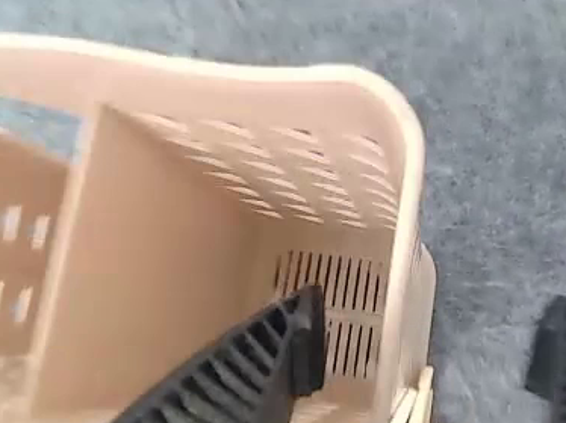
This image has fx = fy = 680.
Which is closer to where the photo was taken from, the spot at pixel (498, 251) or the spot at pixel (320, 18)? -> the spot at pixel (498, 251)
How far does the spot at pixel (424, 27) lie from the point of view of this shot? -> 11.6 inches
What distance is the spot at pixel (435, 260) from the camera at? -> 10.6 inches
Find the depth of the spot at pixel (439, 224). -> 10.8 inches
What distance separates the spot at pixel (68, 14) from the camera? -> 13.4 inches
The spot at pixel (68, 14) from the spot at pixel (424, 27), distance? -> 6.7 inches
